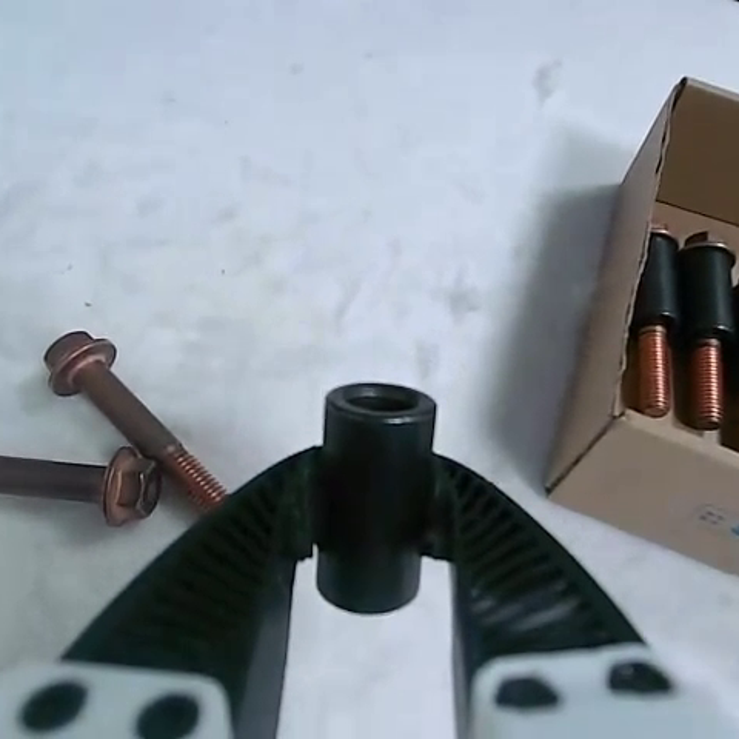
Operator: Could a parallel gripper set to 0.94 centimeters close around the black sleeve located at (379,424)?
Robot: Nope
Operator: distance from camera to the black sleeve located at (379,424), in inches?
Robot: Depth: 4.6 inches.
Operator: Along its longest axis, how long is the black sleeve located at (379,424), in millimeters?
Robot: I'd put the black sleeve located at (379,424) at 42 millimeters.
